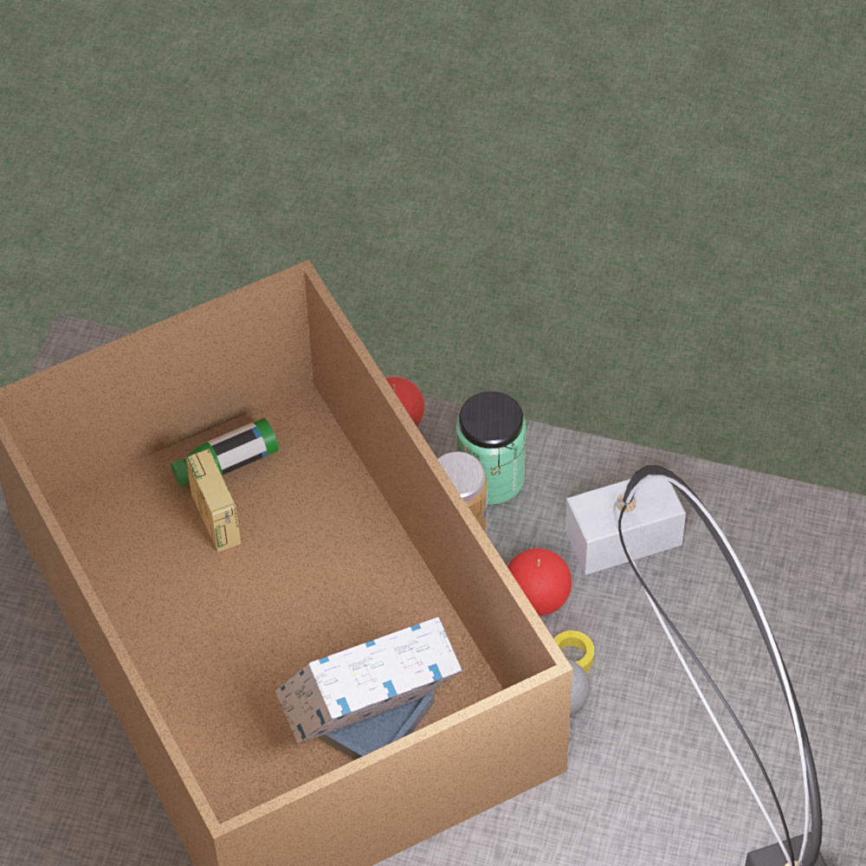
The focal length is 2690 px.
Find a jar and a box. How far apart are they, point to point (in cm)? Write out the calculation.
Jar: at (494, 441), depth: about 299.4 cm
Box: at (367, 680), depth: about 279.8 cm
Gap in the image plane: about 28.3 cm
Depth gap = 299.4 - 279.8 = 19.6 cm
Straight-line distance = sqrt(gap in the image plane^2 + depth gap^2) = sqrt(28.3^2 + 19.6^2) = 34.4 cm
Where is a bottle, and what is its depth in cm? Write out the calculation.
Location: (233, 449)
Opposite edges: (216, 437), (231, 471)
Size in the image = sqrt((231 - 216)^2 + (471 - 437)^2) = 37 px
Real size: about 4.2 cm
Distance from the camera = focal length * real size / size in the image = 2690 * 4.2 / 37 = 305.4 cm
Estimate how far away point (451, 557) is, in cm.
293.0
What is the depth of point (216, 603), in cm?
302.1
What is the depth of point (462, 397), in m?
4.025
